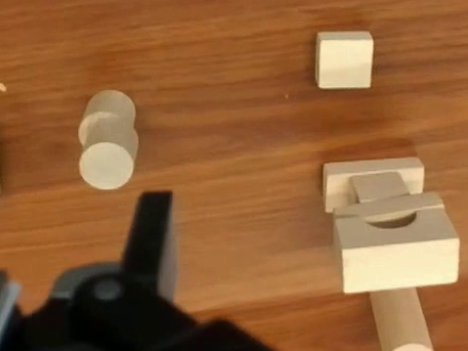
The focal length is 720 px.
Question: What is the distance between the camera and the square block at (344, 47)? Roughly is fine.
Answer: Approximately 41 cm

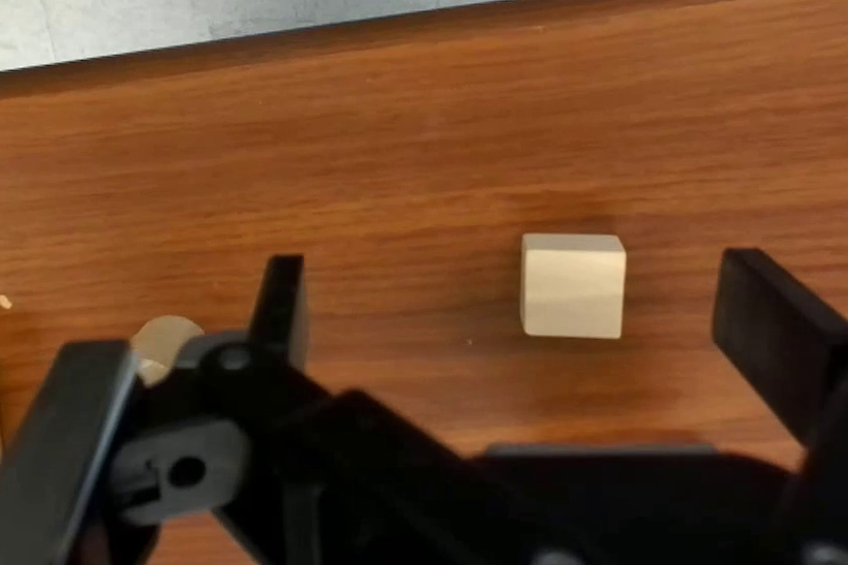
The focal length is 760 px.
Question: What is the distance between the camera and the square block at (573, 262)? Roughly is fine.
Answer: Approximately 24 cm

